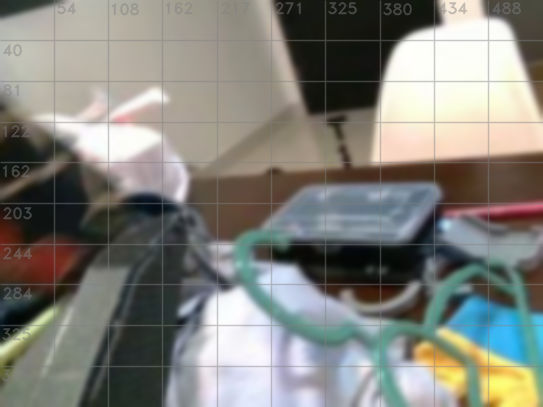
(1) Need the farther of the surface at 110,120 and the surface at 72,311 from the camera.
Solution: The surface at 110,120
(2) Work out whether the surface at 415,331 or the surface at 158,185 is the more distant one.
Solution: The surface at 158,185
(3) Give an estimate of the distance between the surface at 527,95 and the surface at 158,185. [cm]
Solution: 62.1cm
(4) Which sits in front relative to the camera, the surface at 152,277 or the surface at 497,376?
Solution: The surface at 152,277
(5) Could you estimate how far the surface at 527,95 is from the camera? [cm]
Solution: 97.3cm
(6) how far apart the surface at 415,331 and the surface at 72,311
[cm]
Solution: 24.3cm
